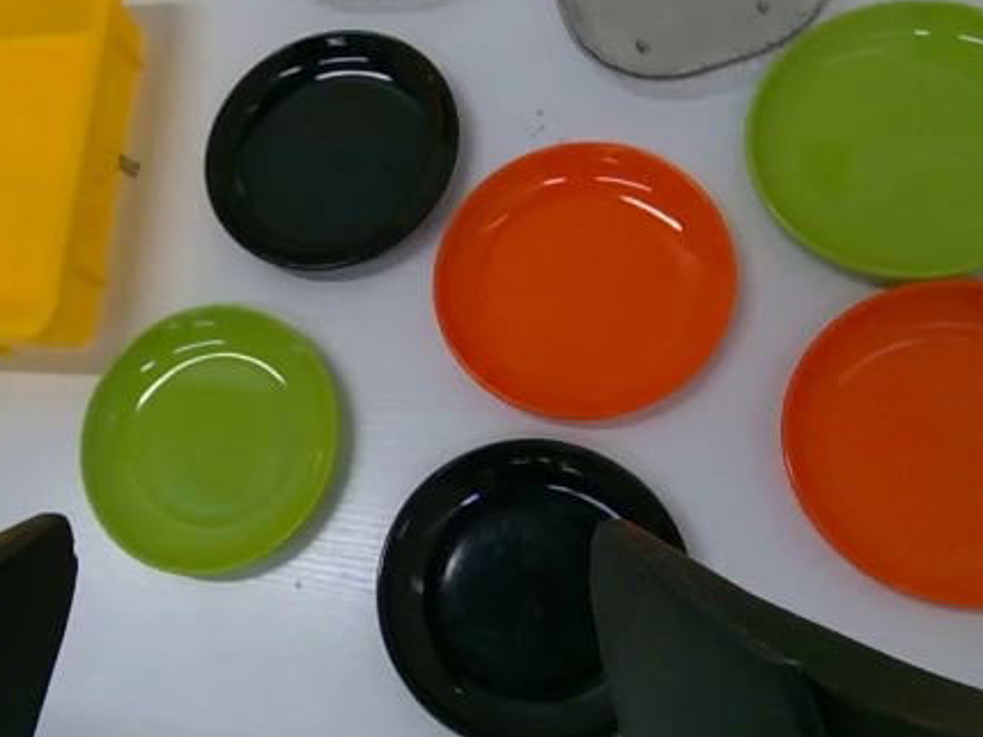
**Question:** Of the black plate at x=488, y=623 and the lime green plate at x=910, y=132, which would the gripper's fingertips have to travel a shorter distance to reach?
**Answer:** The black plate.

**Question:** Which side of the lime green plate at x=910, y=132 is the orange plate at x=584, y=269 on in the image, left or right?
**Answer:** Left.

